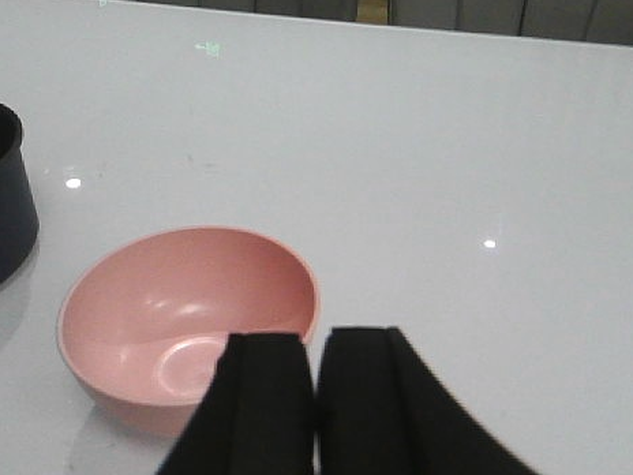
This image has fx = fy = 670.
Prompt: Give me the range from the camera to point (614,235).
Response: That's 49.6 cm.

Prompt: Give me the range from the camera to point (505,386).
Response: That's 38.4 cm.

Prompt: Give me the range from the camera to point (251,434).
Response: That's 8.5 cm.

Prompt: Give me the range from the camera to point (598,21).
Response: That's 108.5 cm.

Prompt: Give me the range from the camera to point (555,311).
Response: That's 43.2 cm.

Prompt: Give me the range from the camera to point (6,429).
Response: That's 36.0 cm.

